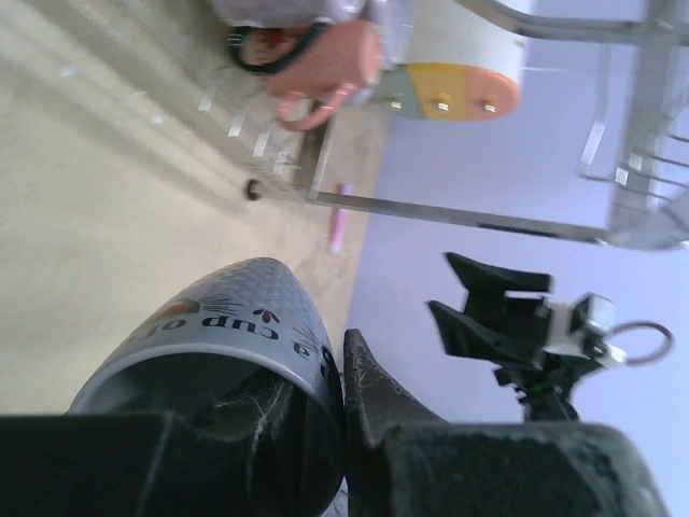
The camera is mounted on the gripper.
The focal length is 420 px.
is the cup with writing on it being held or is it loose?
held by the gripper
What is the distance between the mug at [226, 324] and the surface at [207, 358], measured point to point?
38 millimeters
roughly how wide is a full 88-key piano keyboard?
it's about 1.2 metres wide.
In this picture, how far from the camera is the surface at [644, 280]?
777 millimeters
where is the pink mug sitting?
it's on the rack, next to a white container with coloured patches at one end.
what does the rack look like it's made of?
it looks like it's made of shiny metal.
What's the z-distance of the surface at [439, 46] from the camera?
573 millimeters
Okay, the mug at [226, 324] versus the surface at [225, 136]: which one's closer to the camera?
the mug at [226, 324]
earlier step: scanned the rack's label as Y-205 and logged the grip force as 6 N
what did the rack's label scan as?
Y-205
